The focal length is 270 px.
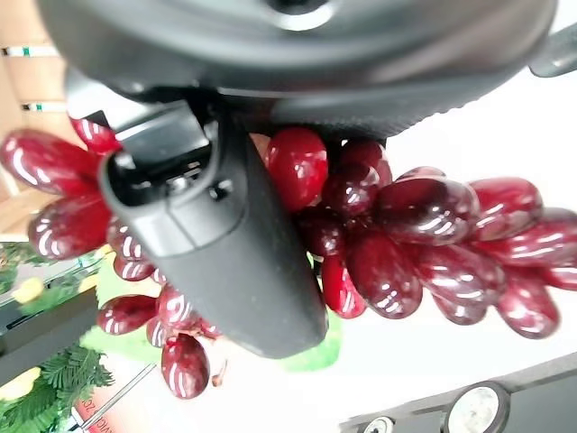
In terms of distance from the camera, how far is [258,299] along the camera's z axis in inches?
2.94

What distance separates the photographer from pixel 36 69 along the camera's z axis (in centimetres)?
32.1

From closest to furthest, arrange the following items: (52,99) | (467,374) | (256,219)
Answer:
(256,219) < (52,99) < (467,374)

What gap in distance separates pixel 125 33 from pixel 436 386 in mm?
1061

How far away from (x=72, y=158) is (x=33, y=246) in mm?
32

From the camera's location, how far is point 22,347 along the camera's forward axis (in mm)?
265

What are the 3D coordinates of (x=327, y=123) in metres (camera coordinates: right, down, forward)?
(0.012, -0.029, 0.077)

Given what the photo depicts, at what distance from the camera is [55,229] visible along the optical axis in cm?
8.9

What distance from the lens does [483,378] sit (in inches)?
28.38

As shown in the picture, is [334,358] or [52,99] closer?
[334,358]

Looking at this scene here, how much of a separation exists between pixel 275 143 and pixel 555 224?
0.095 m

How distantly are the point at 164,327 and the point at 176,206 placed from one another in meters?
0.096

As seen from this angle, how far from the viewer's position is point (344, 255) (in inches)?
3.93

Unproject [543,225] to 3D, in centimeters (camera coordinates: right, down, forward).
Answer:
(8.6, 0.0, 8.9)

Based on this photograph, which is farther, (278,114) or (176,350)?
(176,350)

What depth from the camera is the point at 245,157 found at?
0.061 meters

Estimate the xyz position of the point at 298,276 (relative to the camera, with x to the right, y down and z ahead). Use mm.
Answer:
(4, 16, 84)

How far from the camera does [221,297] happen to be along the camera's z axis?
0.230ft

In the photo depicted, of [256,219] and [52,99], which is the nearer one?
[256,219]

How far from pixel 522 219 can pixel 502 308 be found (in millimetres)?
34

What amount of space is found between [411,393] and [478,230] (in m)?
1.052

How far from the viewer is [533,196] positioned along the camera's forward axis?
8.9cm

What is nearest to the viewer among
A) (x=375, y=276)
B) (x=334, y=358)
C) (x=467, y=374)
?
(x=375, y=276)
